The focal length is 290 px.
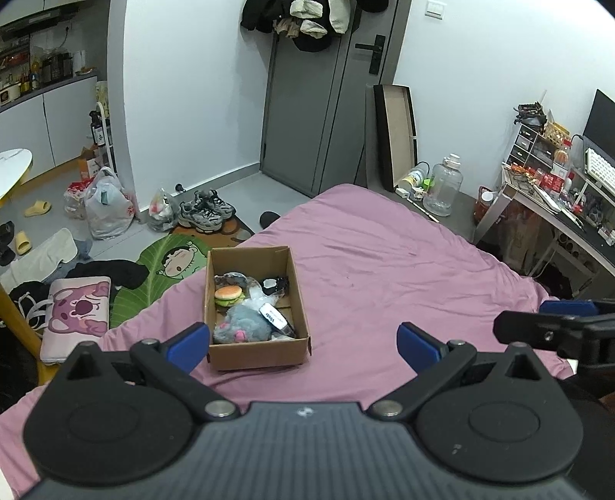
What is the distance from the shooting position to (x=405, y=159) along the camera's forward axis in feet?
3.774

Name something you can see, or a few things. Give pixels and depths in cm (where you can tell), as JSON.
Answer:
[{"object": "pink cushion", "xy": [75, 312], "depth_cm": 78.5}, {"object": "pink bed", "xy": [384, 269], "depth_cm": 66.2}, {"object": "grey plush toy", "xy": [242, 325], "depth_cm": 41.0}, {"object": "green mat", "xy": [169, 265], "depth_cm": 117.1}, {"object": "brown cardboard box", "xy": [258, 352], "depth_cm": 40.3}, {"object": "cluttered desk", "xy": [557, 200]}]

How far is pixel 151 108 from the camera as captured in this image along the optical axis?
107.0 centimetres

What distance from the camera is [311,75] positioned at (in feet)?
4.452

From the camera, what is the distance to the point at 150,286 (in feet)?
3.520

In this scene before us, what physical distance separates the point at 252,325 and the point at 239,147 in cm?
152.7

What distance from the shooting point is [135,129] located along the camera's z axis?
3.487 ft

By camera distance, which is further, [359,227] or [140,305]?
[140,305]

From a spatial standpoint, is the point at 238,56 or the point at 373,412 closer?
the point at 373,412

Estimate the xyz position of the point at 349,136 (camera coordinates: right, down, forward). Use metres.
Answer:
(0.244, -0.640, 1.423)

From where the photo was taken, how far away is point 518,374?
71mm

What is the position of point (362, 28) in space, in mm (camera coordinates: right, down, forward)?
(285, -1111, 1047)

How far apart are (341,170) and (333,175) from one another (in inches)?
2.75

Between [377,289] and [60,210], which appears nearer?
[377,289]

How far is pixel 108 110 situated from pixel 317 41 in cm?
112.9

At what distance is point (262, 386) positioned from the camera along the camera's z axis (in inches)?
16.98

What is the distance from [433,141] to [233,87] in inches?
43.21

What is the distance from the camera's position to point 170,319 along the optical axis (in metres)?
0.482
